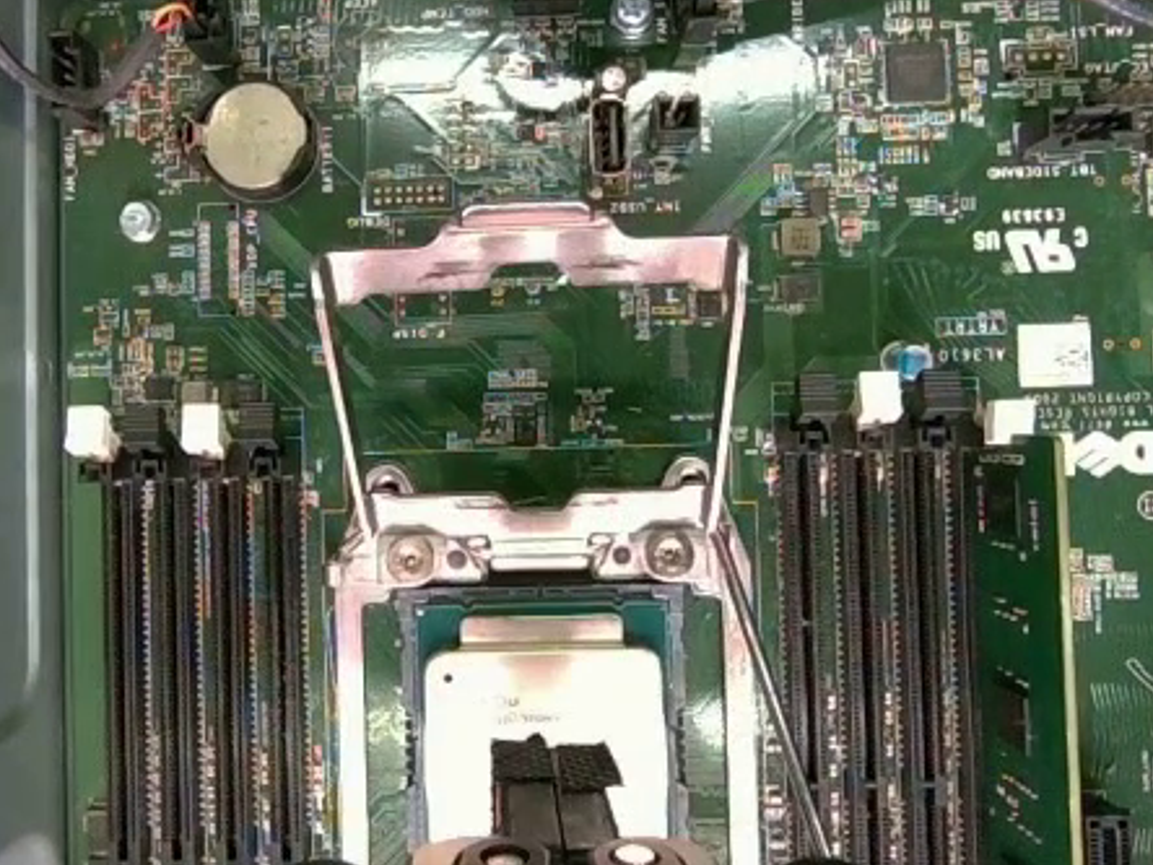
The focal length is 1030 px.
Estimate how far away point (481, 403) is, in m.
0.191
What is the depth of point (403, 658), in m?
0.187
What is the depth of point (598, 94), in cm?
18.3
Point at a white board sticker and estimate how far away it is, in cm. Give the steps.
Location: (1055, 351)
Endpoints: (1019, 354), (1091, 354)
Size in the image = 1091 - 1019 = 72 px
Real size: about 1.3 cm
Distance from the camera = focal length * real size / size in the image = 1030 * 1.3 / 72 = 18.6 cm
